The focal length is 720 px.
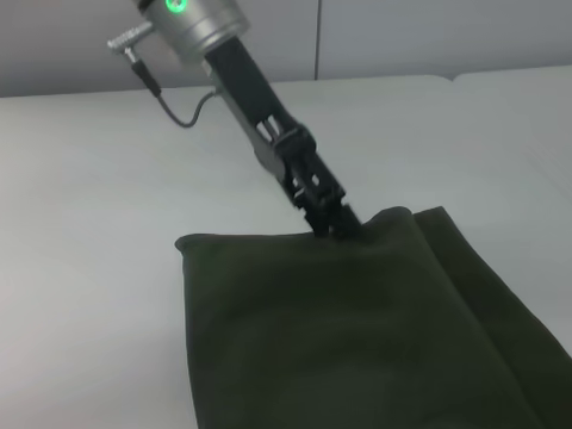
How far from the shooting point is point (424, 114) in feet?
2.54

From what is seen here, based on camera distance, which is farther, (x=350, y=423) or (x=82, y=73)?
(x=82, y=73)

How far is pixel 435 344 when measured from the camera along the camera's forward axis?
474 mm

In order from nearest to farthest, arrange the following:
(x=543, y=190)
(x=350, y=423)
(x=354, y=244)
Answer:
1. (x=350, y=423)
2. (x=354, y=244)
3. (x=543, y=190)

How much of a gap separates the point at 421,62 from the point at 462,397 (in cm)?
53.8

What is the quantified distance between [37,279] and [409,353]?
270mm

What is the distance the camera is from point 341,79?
0.87m

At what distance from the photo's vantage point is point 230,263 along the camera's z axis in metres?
0.53

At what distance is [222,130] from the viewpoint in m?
0.74

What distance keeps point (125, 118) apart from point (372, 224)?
0.31m

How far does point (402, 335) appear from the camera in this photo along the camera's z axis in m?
0.48

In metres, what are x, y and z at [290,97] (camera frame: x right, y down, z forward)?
(0.005, -0.132, 0.806)

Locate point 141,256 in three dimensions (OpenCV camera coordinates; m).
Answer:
(-0.110, 0.032, 0.554)

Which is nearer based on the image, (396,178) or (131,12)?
(396,178)

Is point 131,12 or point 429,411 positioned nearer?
point 429,411

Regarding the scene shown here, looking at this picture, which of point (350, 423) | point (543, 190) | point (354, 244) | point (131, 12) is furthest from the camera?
point (131, 12)

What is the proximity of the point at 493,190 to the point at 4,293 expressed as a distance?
41.2 cm

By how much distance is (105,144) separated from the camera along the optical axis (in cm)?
70.4

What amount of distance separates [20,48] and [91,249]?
0.34 m

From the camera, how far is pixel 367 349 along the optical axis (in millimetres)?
468

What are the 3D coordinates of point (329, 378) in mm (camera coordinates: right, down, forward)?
(27, 101, 447)

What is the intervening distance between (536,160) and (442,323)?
0.902 ft

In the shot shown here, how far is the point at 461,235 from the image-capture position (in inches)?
22.77
